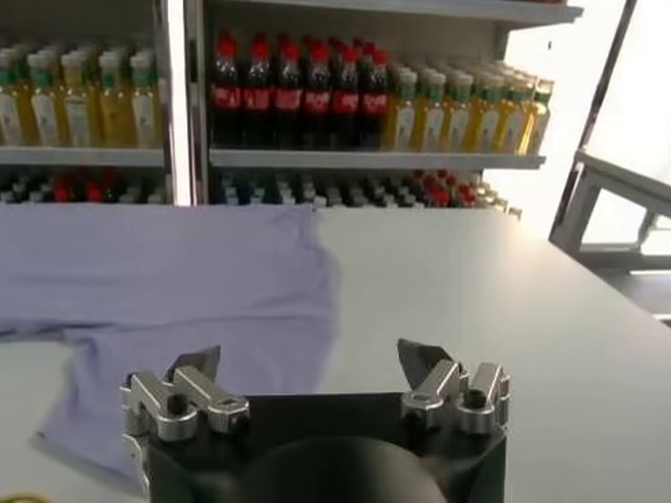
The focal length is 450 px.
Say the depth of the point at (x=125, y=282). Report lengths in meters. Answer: Approximately 0.410 m.
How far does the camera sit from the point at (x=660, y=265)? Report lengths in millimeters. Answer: The point at (x=660, y=265) sits about 2397 mm away.
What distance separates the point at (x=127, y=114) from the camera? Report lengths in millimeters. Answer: It's roughly 1001 mm from the lens.
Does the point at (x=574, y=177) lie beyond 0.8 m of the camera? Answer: yes
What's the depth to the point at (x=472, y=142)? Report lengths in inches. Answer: The camera is 47.3 in from the point at (x=472, y=142).
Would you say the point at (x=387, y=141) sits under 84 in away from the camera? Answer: yes
